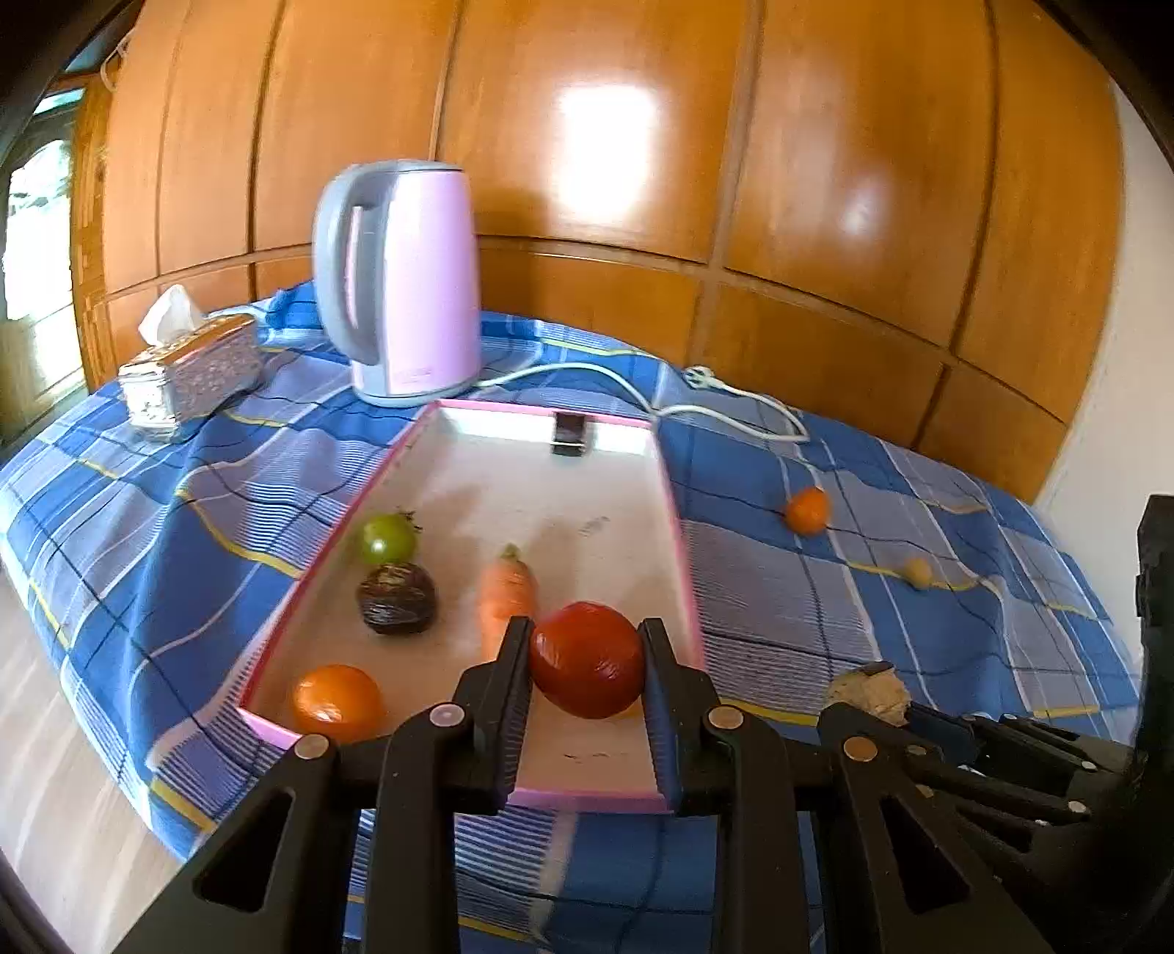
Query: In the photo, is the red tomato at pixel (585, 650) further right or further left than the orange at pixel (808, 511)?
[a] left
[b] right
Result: a
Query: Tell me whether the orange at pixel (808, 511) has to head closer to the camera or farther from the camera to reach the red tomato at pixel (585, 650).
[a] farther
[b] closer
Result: b
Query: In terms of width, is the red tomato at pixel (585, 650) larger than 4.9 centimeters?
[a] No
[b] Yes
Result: a
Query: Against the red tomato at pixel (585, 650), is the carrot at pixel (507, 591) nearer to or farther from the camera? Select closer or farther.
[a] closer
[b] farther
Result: b
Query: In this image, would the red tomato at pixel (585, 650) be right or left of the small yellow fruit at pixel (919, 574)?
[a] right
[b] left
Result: b
